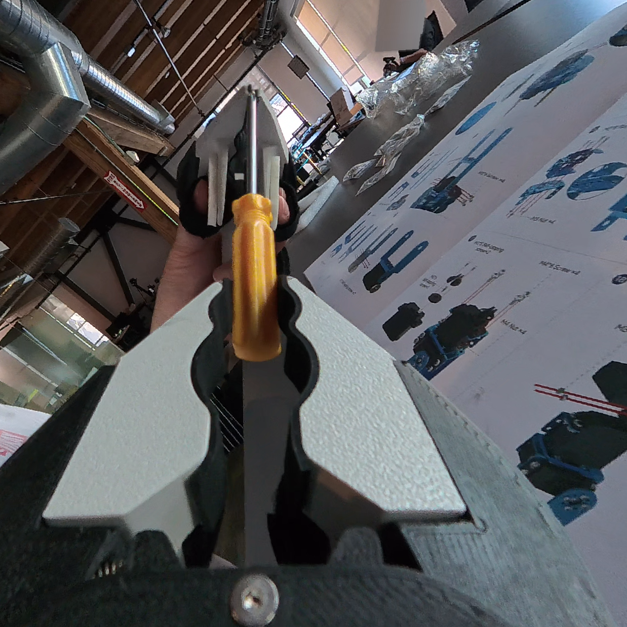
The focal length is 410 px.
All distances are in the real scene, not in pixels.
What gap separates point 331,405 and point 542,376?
0.11 metres

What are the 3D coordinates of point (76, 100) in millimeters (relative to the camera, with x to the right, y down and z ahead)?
(-1688, -1513, 2708)

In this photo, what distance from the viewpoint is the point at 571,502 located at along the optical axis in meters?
0.12

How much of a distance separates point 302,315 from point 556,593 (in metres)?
0.07

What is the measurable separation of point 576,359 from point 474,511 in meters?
0.11

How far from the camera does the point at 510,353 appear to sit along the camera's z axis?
0.18 metres

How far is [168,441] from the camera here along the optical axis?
0.07 m

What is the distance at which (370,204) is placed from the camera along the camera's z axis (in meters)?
0.47

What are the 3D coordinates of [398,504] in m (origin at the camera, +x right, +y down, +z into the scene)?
(0.013, 0.030, 0.067)

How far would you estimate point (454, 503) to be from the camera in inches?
2.70

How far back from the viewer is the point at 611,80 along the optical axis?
271mm

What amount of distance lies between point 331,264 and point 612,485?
31.4 cm

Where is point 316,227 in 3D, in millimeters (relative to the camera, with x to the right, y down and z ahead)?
(0, -121, 581)

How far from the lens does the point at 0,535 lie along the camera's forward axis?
0.180 feet

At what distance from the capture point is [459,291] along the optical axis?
9.08 inches

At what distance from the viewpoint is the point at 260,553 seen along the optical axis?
0.623 ft
